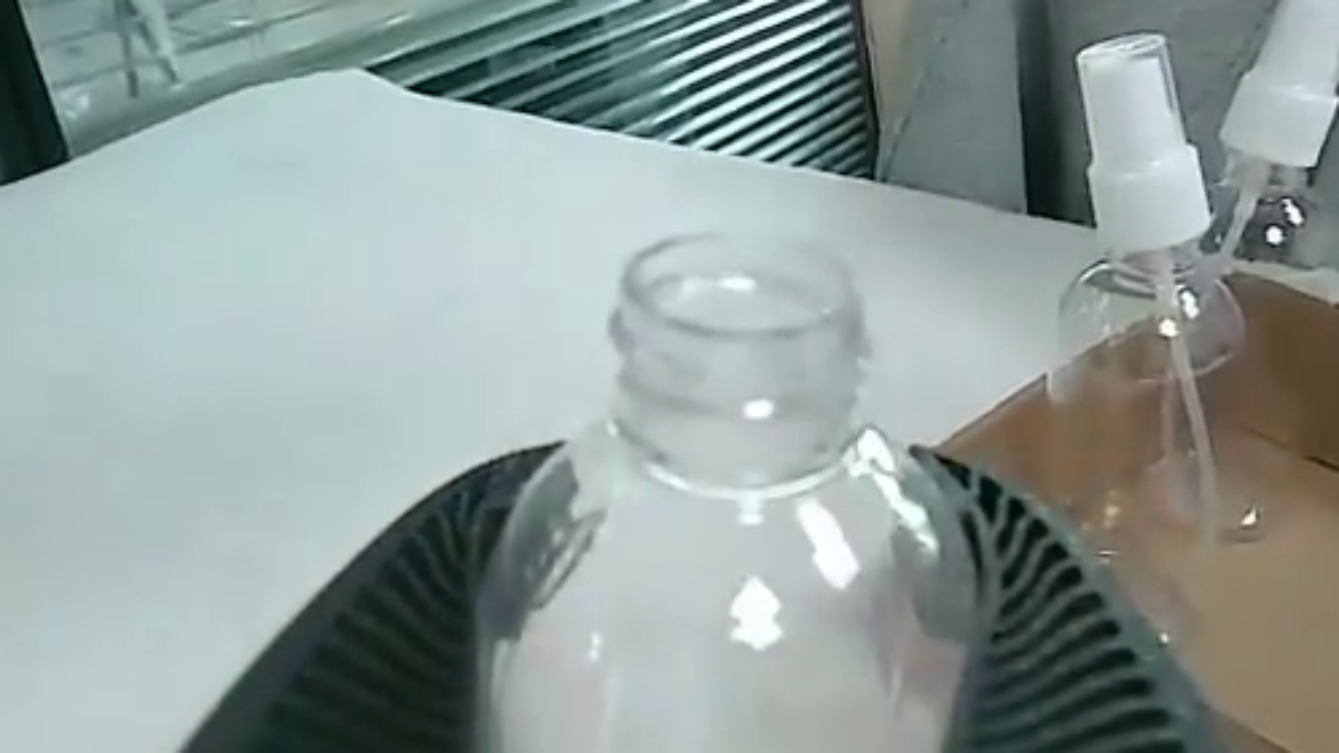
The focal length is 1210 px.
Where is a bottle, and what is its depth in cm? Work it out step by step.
Location: (727, 595)
Endpoints: (485, 583), (974, 583)
Apparent size = 974 - 485 = 489 px
Actual size ≈ 4.2 cm
Distance from the camera = focal length * actual size / apparent size = 1210 * 4.2 / 489 = 10.4 cm
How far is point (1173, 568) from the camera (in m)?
0.326
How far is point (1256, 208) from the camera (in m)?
0.296
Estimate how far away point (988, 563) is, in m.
0.106
